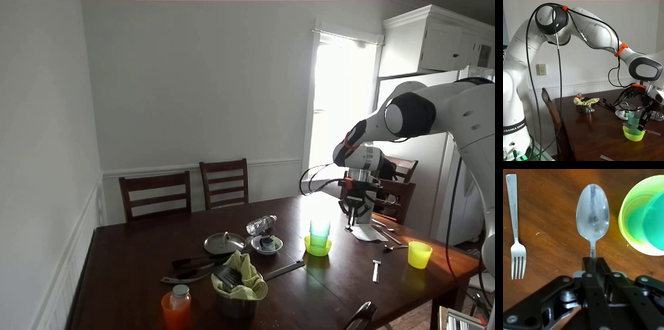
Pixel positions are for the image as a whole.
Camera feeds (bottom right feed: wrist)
Looking at this photo, what's the depth of the yellow-green bowl seen at 651,250? Roughly is fine.
Answer: 250 millimetres
The silver spoon seen at 592,213 length? Roughly is fine.
Answer: 76 millimetres
In this image, is the silver spoon seen at 592,213 narrower than 80 millimetres?
Answer: Yes
how far is it the silver spoon seen at 592,213 to the silver fork seen at 515,224
Roughly is fine.
Answer: 173 millimetres
